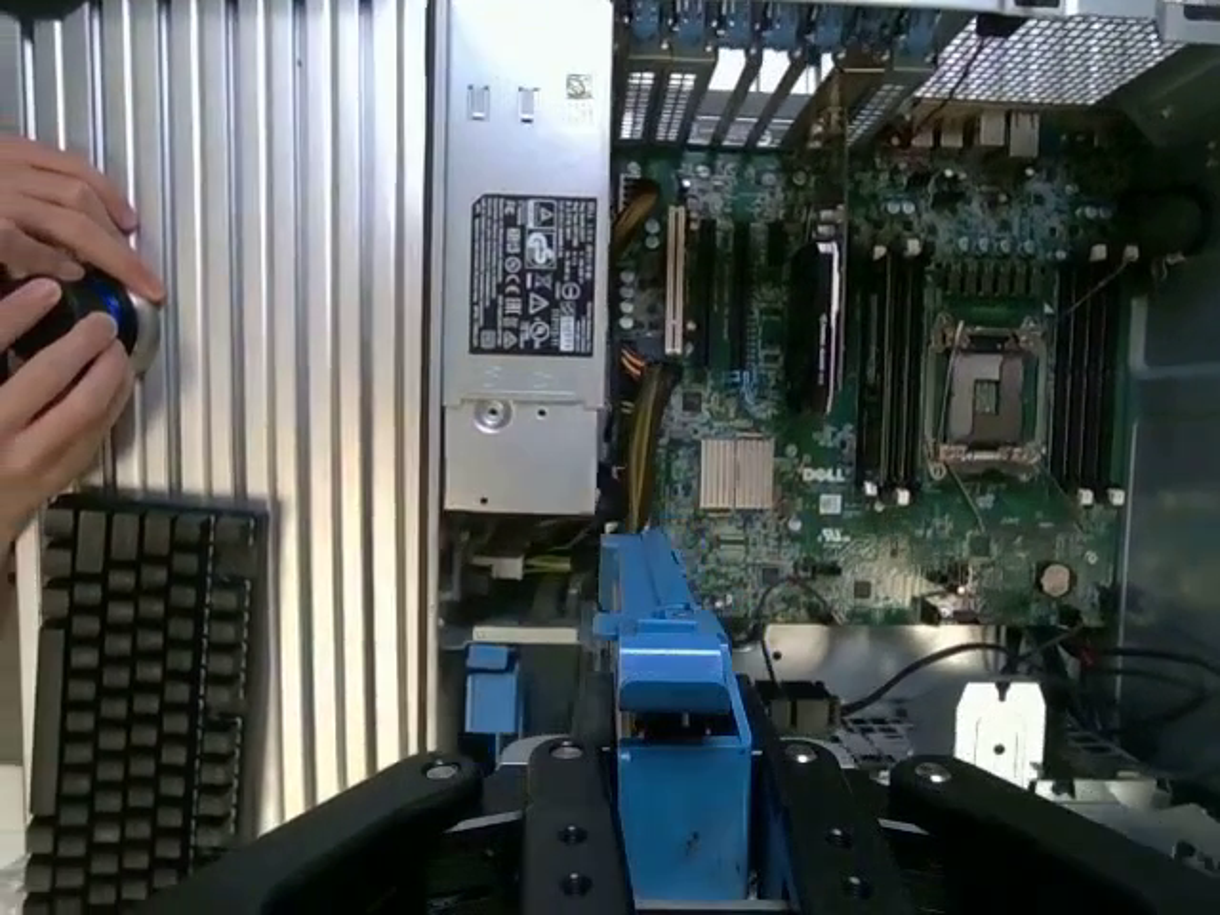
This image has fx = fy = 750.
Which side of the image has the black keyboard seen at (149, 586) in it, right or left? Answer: left
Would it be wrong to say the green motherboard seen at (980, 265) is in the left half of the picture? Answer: yes
